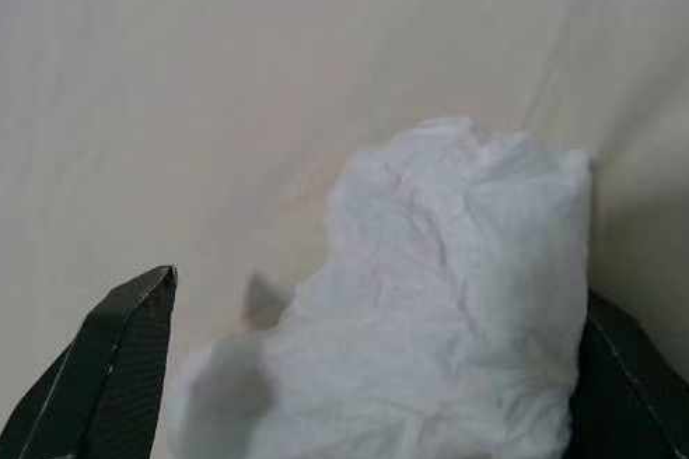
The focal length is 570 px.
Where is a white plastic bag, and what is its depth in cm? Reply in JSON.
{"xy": [364, 427], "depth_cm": 7.9}
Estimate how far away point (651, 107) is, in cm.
8.6
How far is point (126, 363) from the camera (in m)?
0.08
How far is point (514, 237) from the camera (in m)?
0.07
